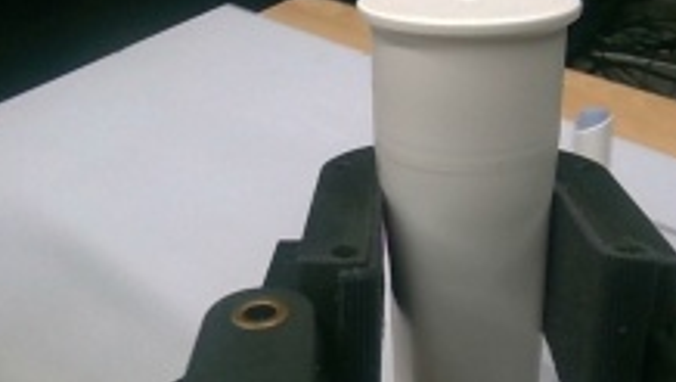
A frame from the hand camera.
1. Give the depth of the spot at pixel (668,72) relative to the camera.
around 1815 mm
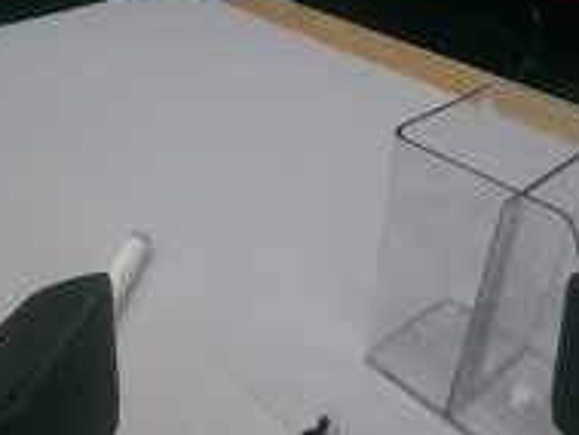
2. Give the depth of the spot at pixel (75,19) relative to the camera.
around 576 mm
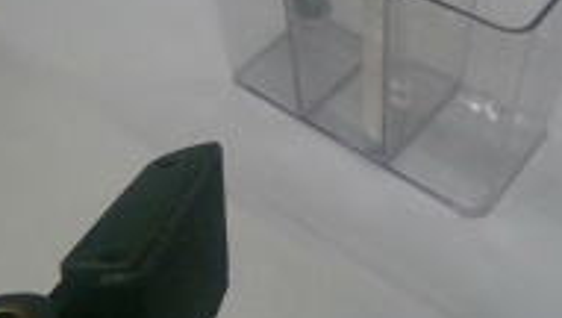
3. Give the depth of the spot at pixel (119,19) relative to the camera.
around 319 mm
